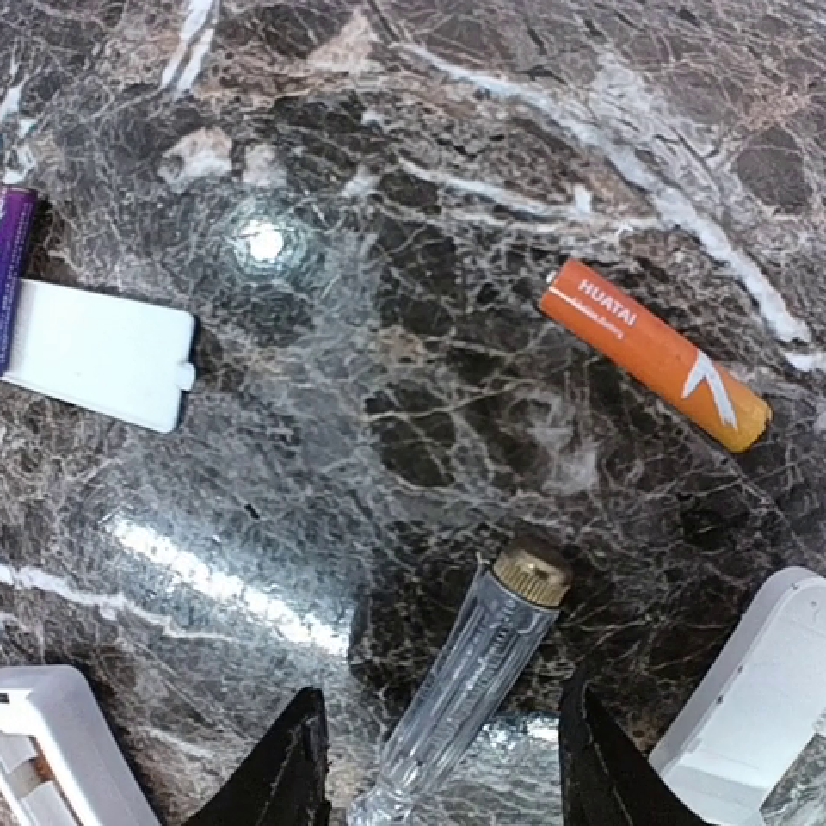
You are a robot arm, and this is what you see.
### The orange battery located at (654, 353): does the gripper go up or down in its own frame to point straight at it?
up

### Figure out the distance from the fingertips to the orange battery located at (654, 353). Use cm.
approx. 7.0 cm

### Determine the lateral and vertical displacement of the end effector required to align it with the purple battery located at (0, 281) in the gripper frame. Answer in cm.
9.4 cm left; 7.0 cm up

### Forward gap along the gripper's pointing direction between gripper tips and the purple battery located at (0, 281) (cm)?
approx. 4.0 cm

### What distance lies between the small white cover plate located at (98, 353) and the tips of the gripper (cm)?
approx. 9.6 cm

